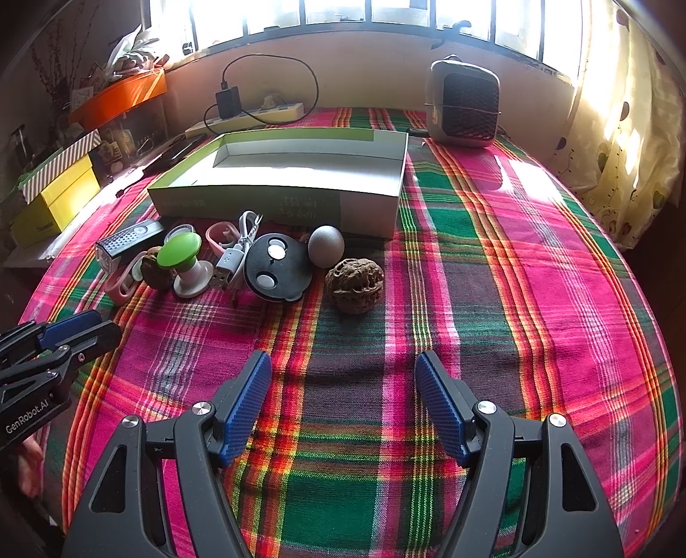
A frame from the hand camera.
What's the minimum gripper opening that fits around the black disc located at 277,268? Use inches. 1.6 inches wide.
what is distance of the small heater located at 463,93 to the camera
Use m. Approximately 0.259 meters.
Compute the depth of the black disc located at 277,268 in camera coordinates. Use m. Approximately 0.147 meters.
